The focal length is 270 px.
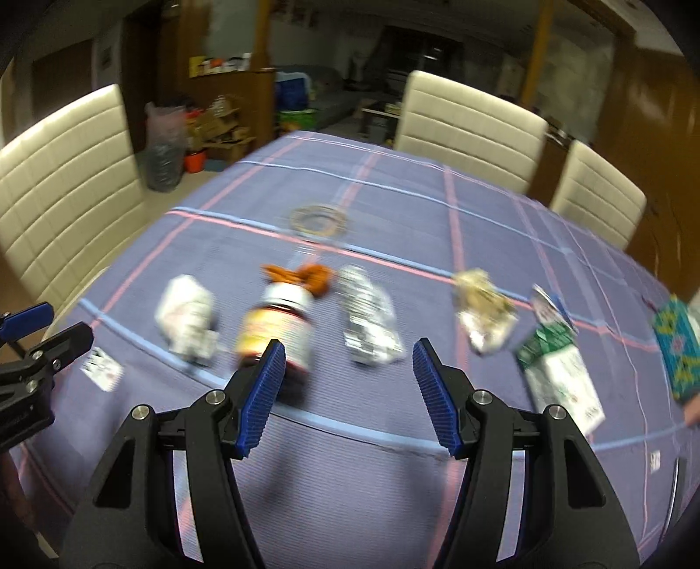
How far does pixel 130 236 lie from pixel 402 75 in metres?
6.061

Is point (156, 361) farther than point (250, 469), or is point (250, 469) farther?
point (156, 361)

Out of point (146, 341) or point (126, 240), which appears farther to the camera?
point (126, 240)

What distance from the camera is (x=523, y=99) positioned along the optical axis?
4.217ft

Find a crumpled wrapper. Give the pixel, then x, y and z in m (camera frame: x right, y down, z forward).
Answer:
[367, 321], at (0.013, 0.028, 0.185)

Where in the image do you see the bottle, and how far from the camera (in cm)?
(280, 328), 14.7 cm

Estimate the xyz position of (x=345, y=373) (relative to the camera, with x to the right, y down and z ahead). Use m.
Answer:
(-0.002, 0.064, 0.179)

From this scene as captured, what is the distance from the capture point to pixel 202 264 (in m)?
0.229

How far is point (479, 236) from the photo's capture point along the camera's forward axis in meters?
0.334

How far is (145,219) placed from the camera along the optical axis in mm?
530

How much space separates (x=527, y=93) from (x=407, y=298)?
2065mm

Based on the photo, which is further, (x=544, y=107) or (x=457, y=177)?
(x=544, y=107)

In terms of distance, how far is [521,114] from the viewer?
0.503 metres

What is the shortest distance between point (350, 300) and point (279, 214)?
157mm

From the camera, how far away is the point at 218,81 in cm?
164.6

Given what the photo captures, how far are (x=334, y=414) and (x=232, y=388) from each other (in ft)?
0.321

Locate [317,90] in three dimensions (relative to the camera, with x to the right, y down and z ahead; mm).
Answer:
(-492, -2976, 3460)

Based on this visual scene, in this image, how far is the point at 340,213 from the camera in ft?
1.037

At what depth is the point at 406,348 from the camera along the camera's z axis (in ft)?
0.655

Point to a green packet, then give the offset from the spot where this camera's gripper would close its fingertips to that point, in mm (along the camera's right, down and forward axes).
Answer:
(558, 367), offset (161, 31, 25)
